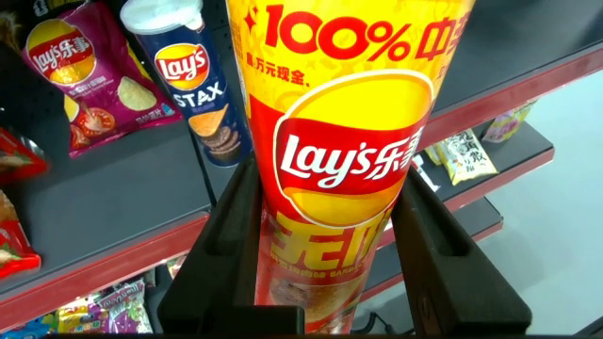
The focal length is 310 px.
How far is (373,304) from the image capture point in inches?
43.06

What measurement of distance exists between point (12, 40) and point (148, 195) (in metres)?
0.253

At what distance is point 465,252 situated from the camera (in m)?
0.074

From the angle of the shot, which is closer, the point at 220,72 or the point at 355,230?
the point at 355,230

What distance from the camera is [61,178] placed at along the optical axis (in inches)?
16.17

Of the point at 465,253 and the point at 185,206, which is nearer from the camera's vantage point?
the point at 465,253

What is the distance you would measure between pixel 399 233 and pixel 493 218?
1.238 m

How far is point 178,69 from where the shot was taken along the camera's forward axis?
27.6 centimetres

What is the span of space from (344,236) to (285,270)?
0.030m

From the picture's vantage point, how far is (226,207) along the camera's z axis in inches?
3.44

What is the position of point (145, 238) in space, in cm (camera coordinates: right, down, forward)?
(-18.3, 7.5, 34.4)

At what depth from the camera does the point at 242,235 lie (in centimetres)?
7.9

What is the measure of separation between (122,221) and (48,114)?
10.77 inches

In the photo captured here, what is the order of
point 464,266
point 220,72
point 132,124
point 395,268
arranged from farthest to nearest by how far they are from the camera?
point 395,268
point 132,124
point 220,72
point 464,266

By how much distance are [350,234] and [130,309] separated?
754 mm

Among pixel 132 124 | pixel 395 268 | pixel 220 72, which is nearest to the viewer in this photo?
pixel 220 72

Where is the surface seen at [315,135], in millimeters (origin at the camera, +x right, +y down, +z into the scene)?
(2, -9, 70)

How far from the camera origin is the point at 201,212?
0.352m

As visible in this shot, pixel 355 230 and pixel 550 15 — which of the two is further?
pixel 550 15

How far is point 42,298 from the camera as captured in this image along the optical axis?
336mm

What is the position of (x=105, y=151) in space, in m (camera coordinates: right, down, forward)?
(-0.288, -0.031, 0.432)

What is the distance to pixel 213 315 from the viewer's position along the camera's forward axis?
0.062 metres

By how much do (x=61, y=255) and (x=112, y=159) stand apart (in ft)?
0.456
